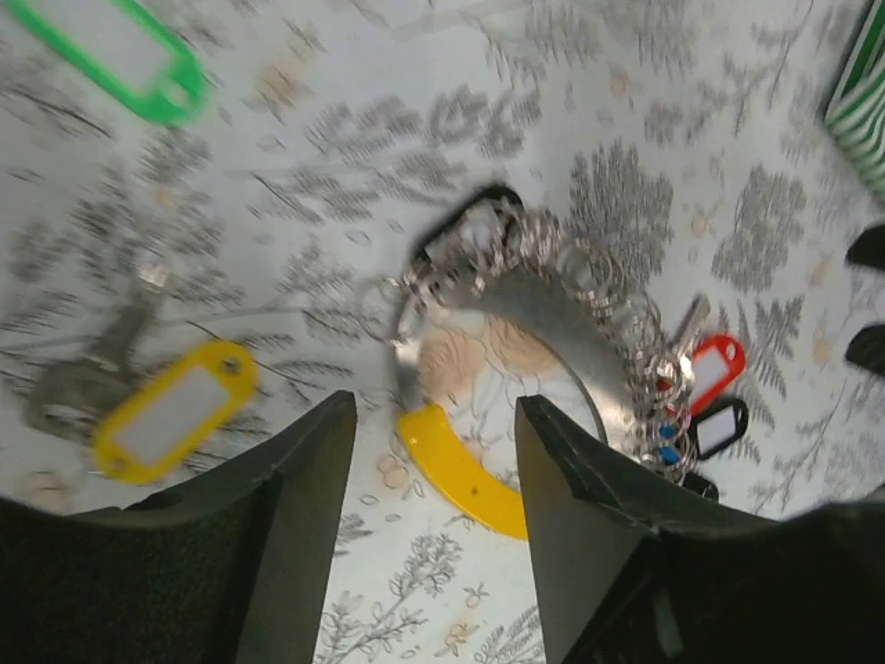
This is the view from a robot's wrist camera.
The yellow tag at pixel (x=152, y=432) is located 8 centimetres from the end effector's fingertips.
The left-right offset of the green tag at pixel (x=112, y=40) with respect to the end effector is 8 centimetres left.
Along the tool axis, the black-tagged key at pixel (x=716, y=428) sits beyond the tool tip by 5 centimetres.
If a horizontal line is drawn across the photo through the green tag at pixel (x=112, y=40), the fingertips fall below it.
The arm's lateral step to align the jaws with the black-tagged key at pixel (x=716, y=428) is 13 centimetres right.
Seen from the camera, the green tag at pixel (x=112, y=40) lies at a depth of 13 centimetres.
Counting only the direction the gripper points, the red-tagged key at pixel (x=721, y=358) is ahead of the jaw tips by 7 centimetres.
